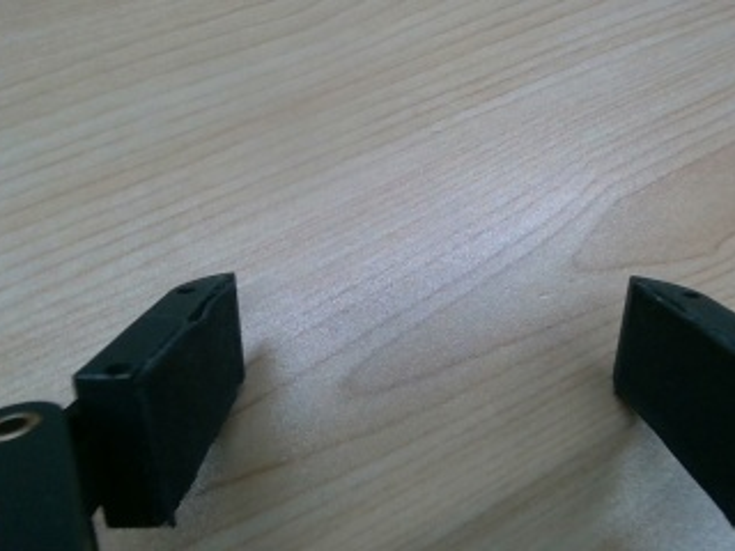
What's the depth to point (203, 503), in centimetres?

9.3 centimetres

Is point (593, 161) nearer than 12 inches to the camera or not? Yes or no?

Yes

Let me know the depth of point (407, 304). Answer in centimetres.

11.0 centimetres

